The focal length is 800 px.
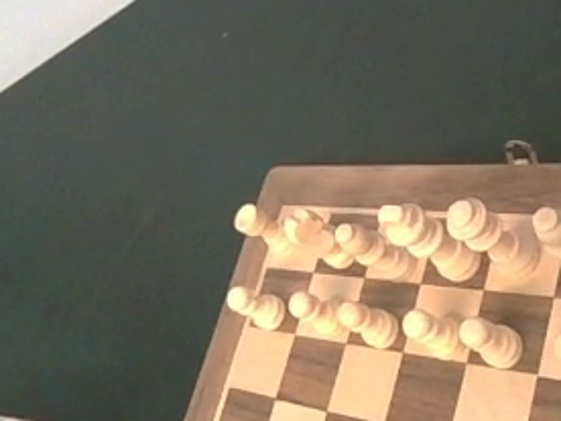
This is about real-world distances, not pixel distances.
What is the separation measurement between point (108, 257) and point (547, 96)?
1.005 ft

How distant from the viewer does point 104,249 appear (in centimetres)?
54.3

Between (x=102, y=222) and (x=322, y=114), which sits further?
(x=102, y=222)

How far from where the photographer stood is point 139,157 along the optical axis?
22.04 inches

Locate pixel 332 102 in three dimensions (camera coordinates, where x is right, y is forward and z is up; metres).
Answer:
(0.030, 0.449, 0.061)

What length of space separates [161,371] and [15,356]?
0.152 m

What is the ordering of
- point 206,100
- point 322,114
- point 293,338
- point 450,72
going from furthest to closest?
point 206,100, point 322,114, point 450,72, point 293,338

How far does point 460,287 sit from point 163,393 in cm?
20.1

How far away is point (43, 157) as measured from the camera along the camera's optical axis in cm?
65.2

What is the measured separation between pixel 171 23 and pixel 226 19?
6.4 centimetres

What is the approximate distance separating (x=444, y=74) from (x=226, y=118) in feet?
0.526

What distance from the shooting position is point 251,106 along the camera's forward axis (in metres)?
0.499

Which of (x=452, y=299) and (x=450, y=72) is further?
(x=450, y=72)

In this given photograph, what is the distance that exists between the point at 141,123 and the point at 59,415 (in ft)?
0.660

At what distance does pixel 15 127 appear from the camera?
70.9 cm

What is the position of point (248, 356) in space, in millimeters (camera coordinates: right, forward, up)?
(-14, 379, -68)

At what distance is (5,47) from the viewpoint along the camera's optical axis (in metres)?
0.752

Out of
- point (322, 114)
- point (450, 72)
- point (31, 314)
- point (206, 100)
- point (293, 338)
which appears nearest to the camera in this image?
point (293, 338)

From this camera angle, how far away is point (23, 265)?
0.603 meters

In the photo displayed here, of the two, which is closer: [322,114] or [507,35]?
[507,35]

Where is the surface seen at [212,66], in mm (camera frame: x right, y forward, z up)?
(-44, 546, 97)

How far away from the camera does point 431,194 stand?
0.343 m

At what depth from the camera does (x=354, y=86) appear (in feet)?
1.449
